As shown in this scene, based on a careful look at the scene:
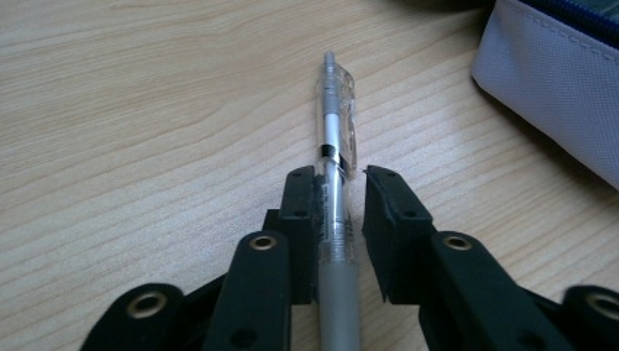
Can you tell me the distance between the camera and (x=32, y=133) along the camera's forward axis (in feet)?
0.43

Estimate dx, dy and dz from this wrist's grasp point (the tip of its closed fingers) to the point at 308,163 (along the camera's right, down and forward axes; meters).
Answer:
(-0.010, -0.011, 0.008)

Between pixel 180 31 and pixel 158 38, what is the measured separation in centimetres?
1.2

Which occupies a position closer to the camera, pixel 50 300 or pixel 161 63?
pixel 50 300

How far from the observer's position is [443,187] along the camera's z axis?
0.387 ft

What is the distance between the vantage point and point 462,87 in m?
0.14

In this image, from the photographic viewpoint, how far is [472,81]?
0.14 metres

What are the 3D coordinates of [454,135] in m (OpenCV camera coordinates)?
(0.060, -0.016, 0.129)

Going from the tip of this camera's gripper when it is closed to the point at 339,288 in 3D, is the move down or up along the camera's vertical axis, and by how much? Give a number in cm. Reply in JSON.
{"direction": "down", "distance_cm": 2.2}

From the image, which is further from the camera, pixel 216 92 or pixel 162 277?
pixel 216 92

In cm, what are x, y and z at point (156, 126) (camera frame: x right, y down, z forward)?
(-6.4, -2.0, 13.3)

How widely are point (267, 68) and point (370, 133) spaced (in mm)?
59

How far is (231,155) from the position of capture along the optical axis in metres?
0.12

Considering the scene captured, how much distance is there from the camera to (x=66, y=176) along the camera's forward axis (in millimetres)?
121

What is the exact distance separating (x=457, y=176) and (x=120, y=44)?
169 mm

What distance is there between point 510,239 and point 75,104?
183mm

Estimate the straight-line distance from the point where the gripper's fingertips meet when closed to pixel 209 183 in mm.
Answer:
48

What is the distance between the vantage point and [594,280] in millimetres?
101

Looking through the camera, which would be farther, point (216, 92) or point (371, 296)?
point (216, 92)

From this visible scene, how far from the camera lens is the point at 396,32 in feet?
0.53

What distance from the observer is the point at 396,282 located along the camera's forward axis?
76 millimetres

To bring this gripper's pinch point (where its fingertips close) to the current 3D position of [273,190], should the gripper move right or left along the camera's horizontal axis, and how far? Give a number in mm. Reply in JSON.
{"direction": "left", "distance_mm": 23}

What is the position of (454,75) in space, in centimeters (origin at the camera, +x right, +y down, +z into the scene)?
(6.8, -4.6, 14.6)

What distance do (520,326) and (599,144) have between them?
89 millimetres

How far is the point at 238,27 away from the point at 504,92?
0.13 metres
